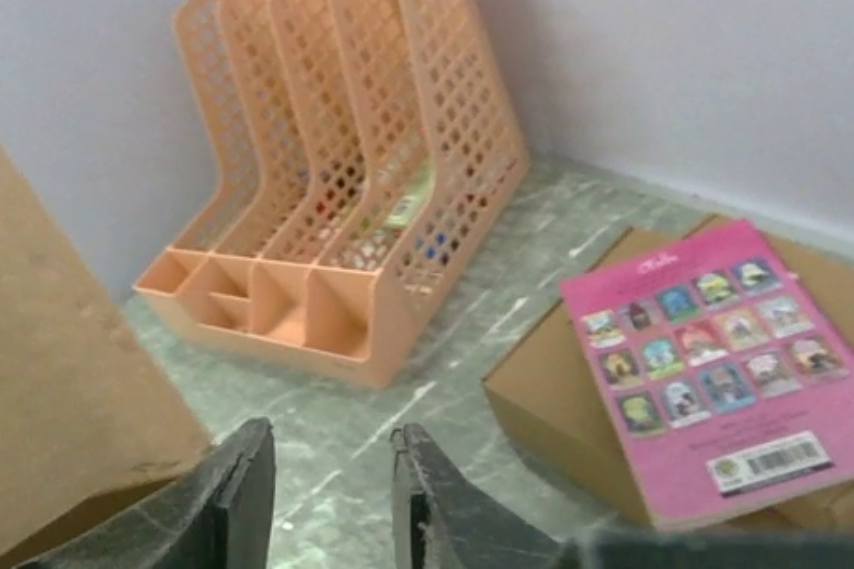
Q: Viewing the camera frame through a mirror by mistake, on which side of the gripper would the pink booklet seem to be, right or left?
A: left
Q: If a marble started at the pink booklet and rolled straight toward the right edge of the photo, would it cross the photo's centre line?
A: no
